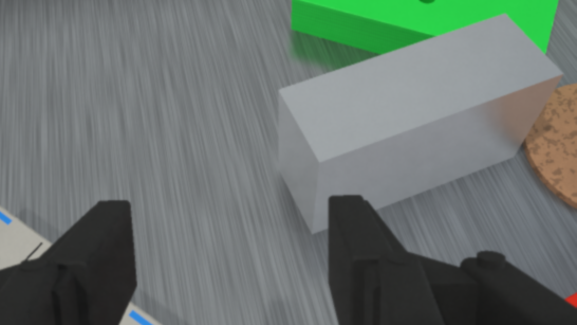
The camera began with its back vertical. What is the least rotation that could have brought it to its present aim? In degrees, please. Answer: 57 degrees
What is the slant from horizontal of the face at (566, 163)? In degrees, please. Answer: 0 degrees
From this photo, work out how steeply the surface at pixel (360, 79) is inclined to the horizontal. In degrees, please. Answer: 0 degrees
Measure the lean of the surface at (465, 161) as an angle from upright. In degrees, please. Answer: 0 degrees
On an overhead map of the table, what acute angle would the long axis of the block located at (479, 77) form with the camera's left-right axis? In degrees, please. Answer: 24 degrees
